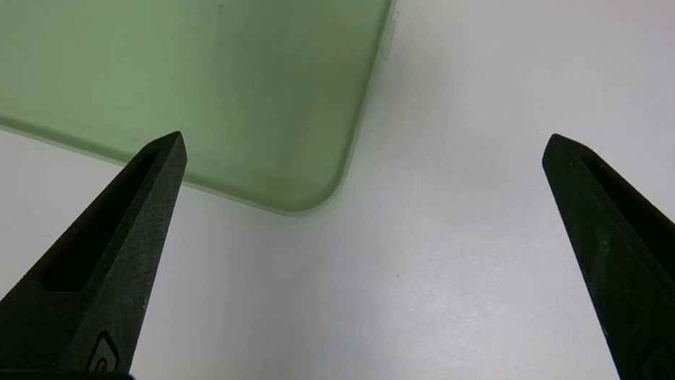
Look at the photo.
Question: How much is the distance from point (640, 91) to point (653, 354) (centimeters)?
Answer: Approximately 25.7 centimeters

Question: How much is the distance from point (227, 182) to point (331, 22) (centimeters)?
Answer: Approximately 12.2 centimeters

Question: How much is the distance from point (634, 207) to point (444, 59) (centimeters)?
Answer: Approximately 21.5 centimeters

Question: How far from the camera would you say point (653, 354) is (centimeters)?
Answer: Approximately 7.9 centimeters

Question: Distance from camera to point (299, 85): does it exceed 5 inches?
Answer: Yes

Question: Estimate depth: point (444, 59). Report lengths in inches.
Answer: Approximately 11.5 inches

